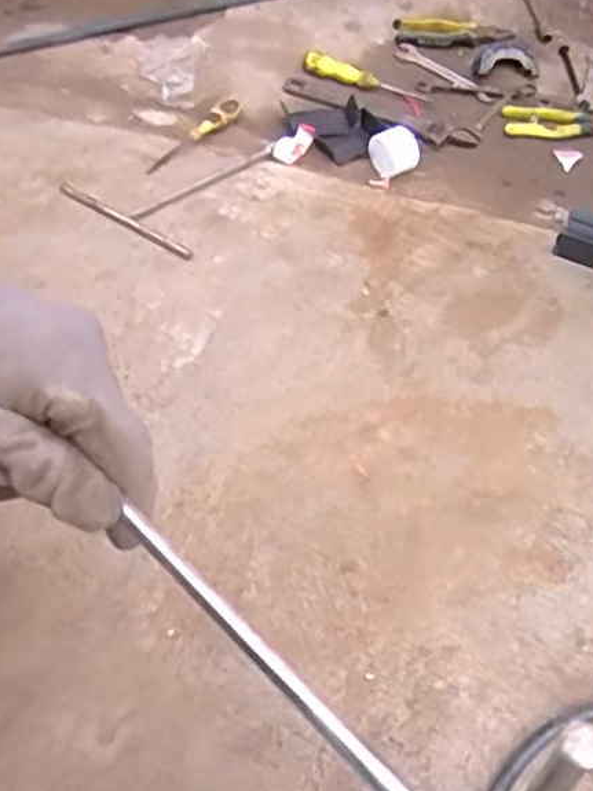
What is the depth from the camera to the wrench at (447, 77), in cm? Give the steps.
Edge pixels: (394, 48), (493, 100)
True size parallel to the image plane ≈ 17.0 cm
Apparent size = √((493 - 394)² + (100 - 48)²) = 112 px
Focal length ≈ 800 px
Distance = focal length × true size / apparent size = 800 × 17.0 / 112 = 121.4 cm
